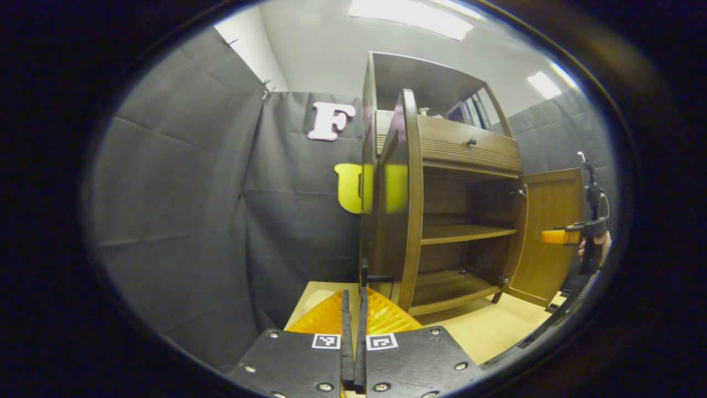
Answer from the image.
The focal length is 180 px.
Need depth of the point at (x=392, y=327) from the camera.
The camera is 6.3 cm from the point at (x=392, y=327).

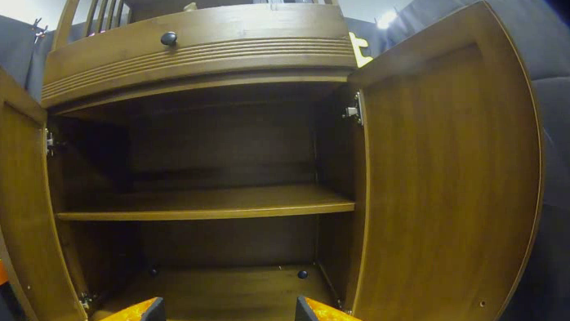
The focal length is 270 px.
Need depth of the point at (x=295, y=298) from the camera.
The camera is 53.8 cm from the point at (x=295, y=298).

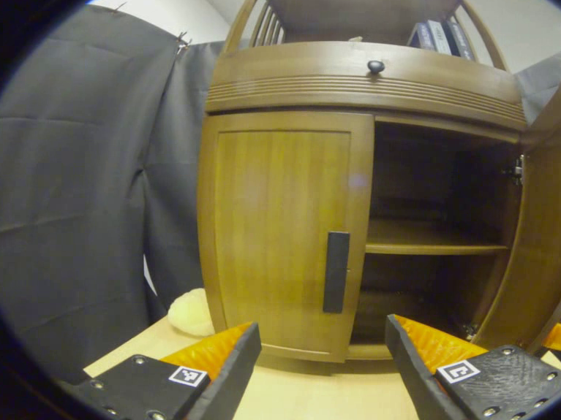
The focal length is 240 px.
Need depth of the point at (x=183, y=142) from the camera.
The camera is 102.0 cm from the point at (x=183, y=142).

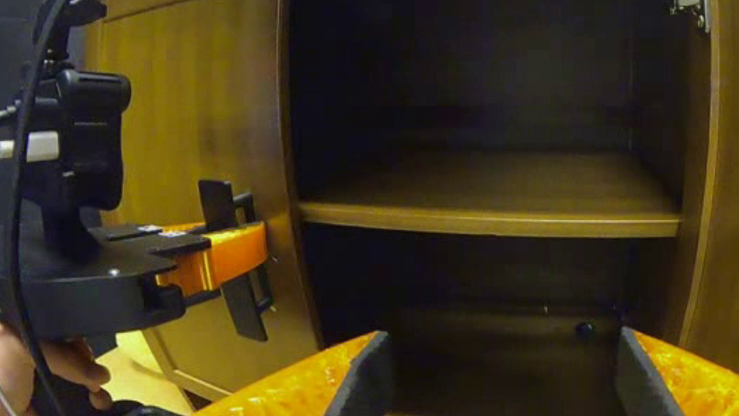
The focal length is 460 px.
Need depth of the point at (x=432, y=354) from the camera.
The camera is 57.5 cm from the point at (x=432, y=354).

